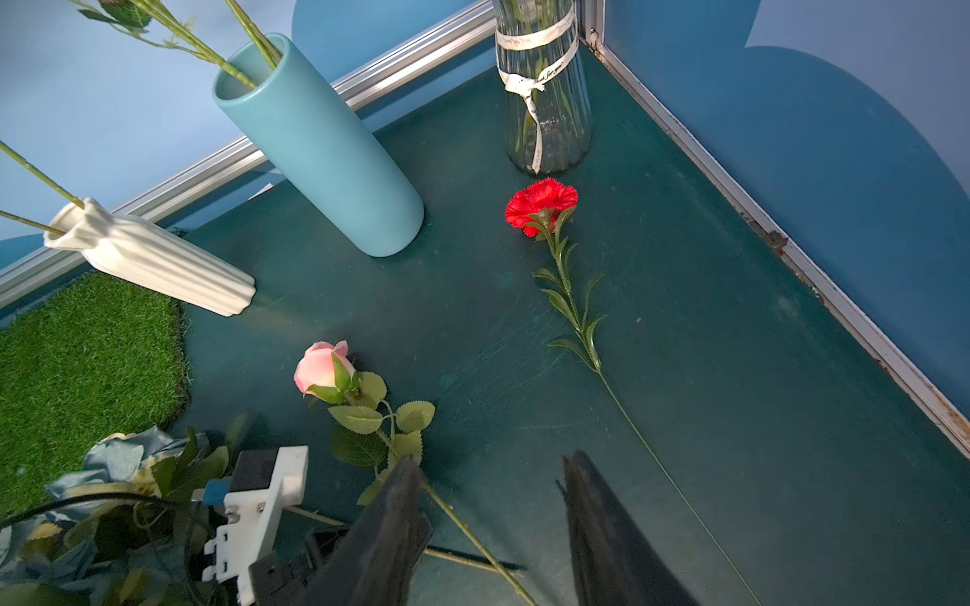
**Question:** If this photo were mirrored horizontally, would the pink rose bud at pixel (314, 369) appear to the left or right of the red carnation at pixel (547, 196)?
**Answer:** right

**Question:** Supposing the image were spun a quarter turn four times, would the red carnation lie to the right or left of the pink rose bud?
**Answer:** right

